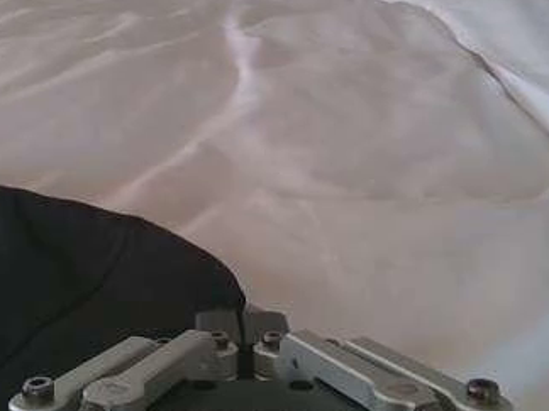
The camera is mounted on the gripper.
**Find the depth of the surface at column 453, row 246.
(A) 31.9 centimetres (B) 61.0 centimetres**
A

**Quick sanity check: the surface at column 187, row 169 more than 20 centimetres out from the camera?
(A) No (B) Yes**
B

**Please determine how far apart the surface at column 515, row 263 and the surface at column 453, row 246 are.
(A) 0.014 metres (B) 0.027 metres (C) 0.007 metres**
B

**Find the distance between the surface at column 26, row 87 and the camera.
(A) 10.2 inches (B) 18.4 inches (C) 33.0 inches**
B

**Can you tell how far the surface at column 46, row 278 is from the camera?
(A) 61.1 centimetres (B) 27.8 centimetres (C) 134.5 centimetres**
B

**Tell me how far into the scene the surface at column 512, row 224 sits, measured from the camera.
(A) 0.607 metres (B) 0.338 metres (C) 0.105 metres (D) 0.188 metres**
B

